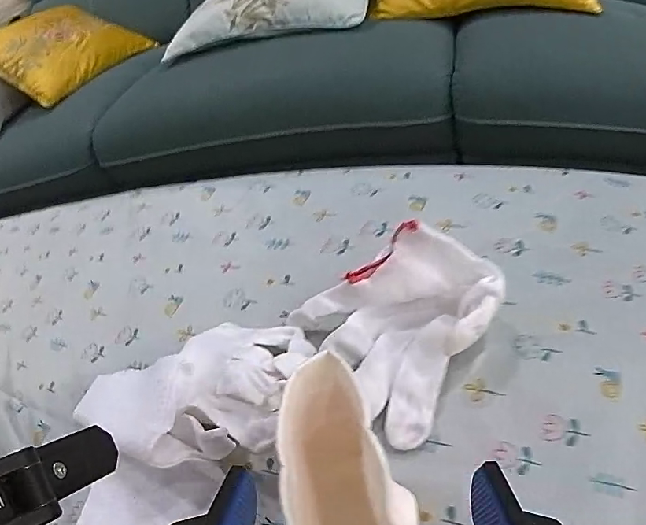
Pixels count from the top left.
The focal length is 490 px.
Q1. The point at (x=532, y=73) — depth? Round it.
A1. 26 inches.

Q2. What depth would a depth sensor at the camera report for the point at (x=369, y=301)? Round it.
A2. 11 inches.

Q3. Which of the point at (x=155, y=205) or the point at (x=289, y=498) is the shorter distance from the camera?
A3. The point at (x=289, y=498) is closer to the camera.

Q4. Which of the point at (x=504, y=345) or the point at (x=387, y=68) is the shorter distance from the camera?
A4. It looks like the point at (x=504, y=345) is nearer.

